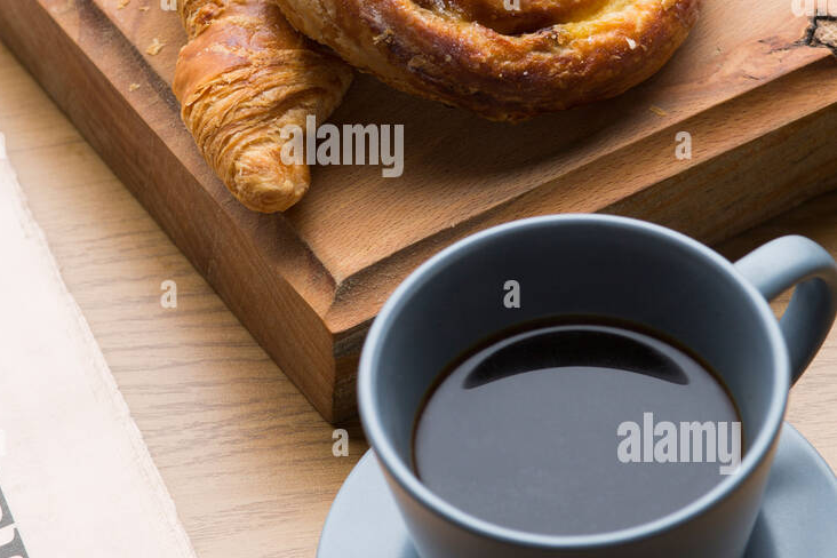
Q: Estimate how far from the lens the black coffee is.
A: about 43.5 cm
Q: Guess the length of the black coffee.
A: about 5.9 cm
